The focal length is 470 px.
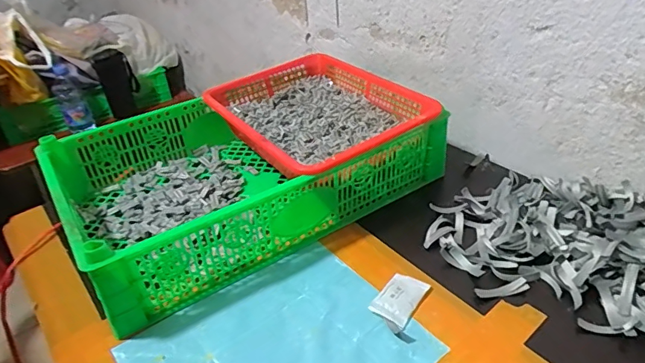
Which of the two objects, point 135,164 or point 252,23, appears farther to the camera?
point 252,23

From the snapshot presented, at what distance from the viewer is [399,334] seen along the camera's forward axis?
1.458 ft

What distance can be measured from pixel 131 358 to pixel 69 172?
308 mm

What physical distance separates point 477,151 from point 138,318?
52.2 cm

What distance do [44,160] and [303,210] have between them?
12.01 inches

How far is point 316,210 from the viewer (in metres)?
0.56

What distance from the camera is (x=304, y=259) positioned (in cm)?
54.7

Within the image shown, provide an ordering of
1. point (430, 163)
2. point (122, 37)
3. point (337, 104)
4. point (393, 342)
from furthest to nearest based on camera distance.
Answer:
point (122, 37), point (337, 104), point (430, 163), point (393, 342)

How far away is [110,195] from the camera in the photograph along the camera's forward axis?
0.64 meters

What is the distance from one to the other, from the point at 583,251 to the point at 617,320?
0.08 m

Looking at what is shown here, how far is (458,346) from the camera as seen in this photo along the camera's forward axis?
1.432ft

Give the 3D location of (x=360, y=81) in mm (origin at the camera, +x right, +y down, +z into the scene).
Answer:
(60, -159, 741)

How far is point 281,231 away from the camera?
1.786 feet

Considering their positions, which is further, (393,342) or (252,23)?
(252,23)

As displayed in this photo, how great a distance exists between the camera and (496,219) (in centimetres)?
56.8

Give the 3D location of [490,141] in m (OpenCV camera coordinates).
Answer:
(0.251, -0.060, 0.694)

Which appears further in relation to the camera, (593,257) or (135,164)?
(135,164)

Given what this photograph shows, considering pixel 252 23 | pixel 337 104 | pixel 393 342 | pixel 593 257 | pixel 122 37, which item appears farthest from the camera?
pixel 122 37

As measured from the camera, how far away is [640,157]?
21.26 inches

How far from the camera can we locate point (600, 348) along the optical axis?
43.4 cm

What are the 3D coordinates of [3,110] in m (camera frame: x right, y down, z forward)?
(-0.834, -0.185, 1.222)

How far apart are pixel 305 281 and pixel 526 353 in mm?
229

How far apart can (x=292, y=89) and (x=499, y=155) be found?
1.116 feet
